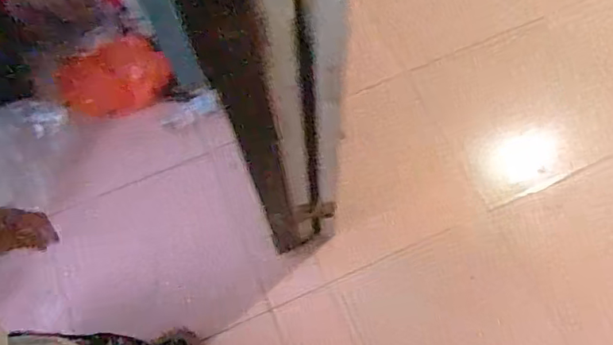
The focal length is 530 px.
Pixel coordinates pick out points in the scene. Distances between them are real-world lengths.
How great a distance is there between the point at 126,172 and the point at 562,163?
1320 millimetres

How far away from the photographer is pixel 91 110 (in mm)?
1537

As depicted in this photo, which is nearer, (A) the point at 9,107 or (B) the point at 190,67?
(A) the point at 9,107

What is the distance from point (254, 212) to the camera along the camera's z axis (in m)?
1.570

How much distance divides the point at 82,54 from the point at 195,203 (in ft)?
1.814

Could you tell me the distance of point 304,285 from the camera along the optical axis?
1.504 metres

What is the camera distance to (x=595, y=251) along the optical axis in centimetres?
149.1

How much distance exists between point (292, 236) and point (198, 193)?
31.1cm

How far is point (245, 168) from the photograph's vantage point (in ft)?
5.227

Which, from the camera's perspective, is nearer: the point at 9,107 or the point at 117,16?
the point at 9,107

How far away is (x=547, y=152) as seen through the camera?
64.88 inches

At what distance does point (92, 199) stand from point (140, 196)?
0.131 metres

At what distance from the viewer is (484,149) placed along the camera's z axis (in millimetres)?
1740

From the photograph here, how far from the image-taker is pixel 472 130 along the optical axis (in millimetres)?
1742

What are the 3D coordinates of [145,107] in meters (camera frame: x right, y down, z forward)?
(-0.477, -0.192, 1.567)

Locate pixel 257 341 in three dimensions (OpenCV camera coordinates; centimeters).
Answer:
(-14.0, 48.5, 151.8)

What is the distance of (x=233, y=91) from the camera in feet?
5.178

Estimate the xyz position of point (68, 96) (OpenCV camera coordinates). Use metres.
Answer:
(-0.682, -0.218, 1.515)

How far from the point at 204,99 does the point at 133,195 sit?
1.153ft

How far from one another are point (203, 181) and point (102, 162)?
0.293 meters
